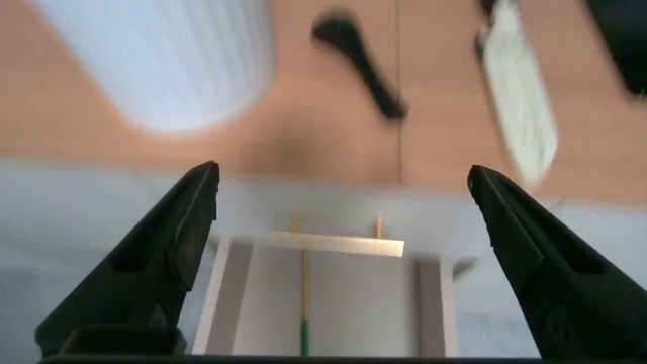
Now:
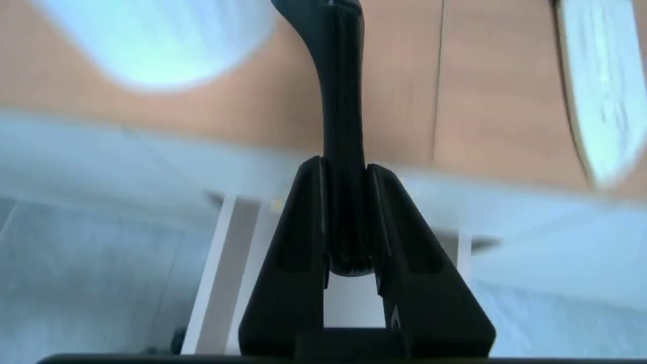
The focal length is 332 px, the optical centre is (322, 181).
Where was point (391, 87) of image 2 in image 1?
[362, 125]
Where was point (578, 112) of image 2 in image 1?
[506, 134]
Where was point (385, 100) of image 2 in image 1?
[358, 136]
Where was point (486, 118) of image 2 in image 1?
[438, 144]
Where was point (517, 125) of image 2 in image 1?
[462, 148]
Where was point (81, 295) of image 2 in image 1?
out of view
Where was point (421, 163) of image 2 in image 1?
[391, 182]
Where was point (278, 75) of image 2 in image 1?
[271, 122]
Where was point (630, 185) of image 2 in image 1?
[553, 186]
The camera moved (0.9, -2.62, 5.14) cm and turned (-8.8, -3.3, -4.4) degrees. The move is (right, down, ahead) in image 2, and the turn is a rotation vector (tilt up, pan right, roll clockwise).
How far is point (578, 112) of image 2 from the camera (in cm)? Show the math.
Same point in image 1: (506, 134)
Lens distortion: small
Without the rotation = (506, 134) rotated by (8.8, 3.3, 4.4) degrees = (544, 94)
Shift in x = 544 − 578 = -34 px
Pixels from centre = 544 − 322 = 222 px
Depth = (focal length × move right − pixels from centre × move ahead) / shift = (332 × 0.9 − 222 × 5.14) / (-34) = (298.8 − 1141.08) / (-34) = -842.28 / (-34) = 24.8 cm
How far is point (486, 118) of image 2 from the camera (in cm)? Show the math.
Same point in image 1: (438, 144)
Lens distortion: small
Without the rotation = (438, 144) rotated by (8.8, 3.3, 4.4) degrees = (468, 100)
Shift in x = 468 − 486 = -18 px
Pixels from centre = 468 − 322 = 146 px
Depth = (focal length × move right − pixels from centre × move ahead) / shift = (332 × 0.9 − 146 × 5.14) / (-18) = (298.8 − 750.44) / (-18) = -451.64 / (-18) = 25.1 cm
